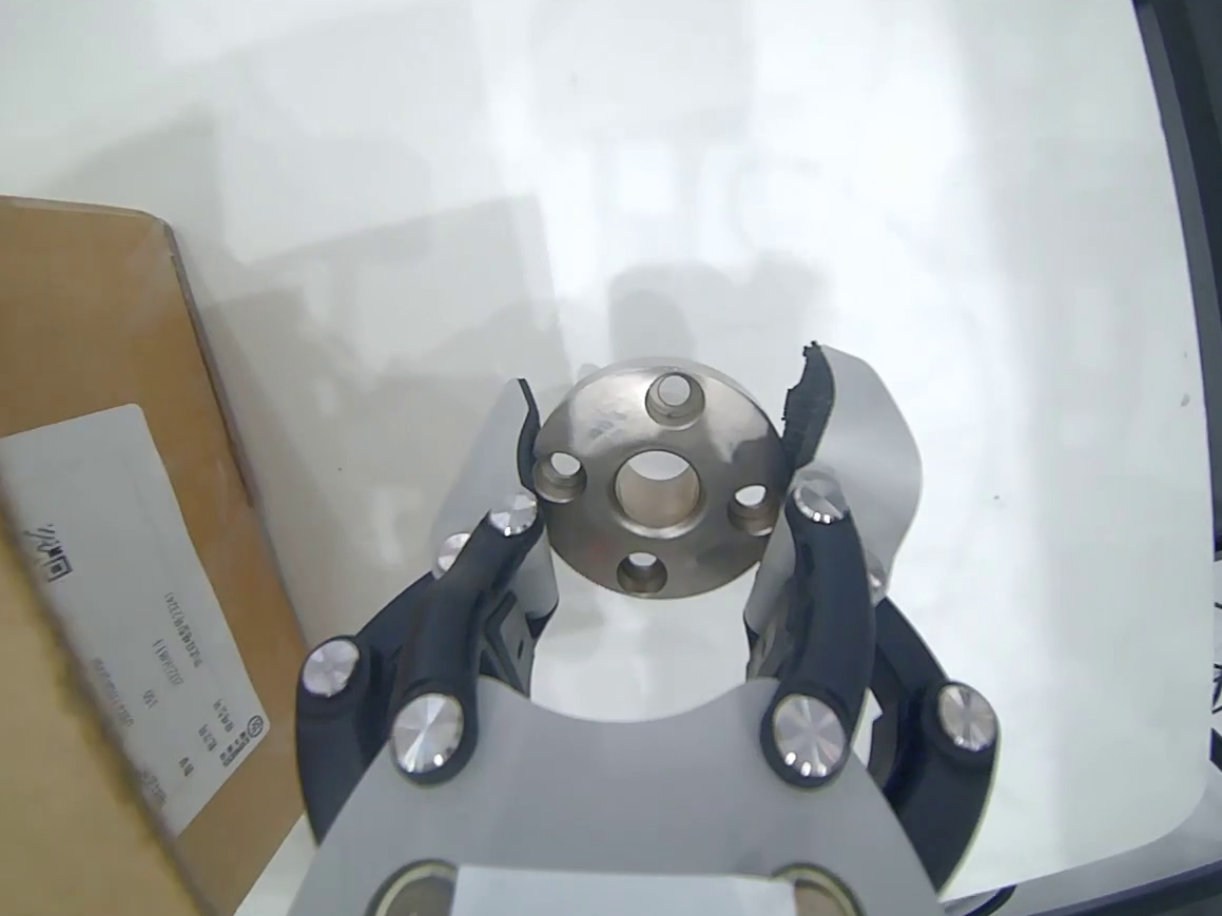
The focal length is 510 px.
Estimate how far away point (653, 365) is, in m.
0.107
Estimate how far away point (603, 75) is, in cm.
15.4
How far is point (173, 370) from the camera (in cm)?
16.9
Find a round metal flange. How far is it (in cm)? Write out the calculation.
Pixel: (637, 528)
Endpoints: (660, 359), (660, 597)
Size in pixels = 597 - 359 = 238 px
True size ≈ 5.4 cm
Depth = focal length × true size / size in pixels = 510 × 5.4 / 238 = 11.6 cm
